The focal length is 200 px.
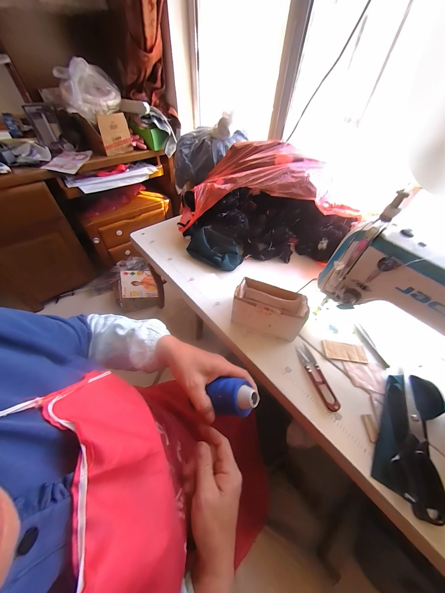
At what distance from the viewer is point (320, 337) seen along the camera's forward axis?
0.418m

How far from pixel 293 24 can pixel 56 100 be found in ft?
3.797

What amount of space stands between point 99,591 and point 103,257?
1546mm

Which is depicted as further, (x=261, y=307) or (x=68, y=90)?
(x=68, y=90)

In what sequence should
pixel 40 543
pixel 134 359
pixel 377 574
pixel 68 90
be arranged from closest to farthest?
pixel 40 543
pixel 134 359
pixel 377 574
pixel 68 90

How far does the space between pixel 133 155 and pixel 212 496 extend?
4.978 ft

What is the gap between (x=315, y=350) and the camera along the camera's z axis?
0.396m

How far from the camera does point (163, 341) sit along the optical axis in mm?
338

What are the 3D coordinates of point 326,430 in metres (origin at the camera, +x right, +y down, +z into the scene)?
(0.162, 0.209, 0.314)

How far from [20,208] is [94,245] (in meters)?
0.372

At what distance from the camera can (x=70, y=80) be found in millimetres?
906

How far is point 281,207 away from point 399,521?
0.614 meters

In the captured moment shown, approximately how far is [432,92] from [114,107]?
1.401 m

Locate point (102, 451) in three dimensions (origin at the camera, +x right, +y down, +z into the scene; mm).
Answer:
(-108, 139, 181)

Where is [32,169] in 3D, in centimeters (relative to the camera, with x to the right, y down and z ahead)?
(-89.9, -60.0, 95.2)

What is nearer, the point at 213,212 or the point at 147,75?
the point at 213,212

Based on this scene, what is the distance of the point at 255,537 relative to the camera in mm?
410

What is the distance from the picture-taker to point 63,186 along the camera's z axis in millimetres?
1054

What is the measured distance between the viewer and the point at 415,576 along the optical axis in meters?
0.513

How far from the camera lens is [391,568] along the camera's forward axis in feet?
1.820

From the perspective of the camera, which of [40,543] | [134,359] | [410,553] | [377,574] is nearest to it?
[40,543]

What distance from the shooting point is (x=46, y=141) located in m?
1.094

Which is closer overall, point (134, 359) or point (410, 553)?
point (134, 359)
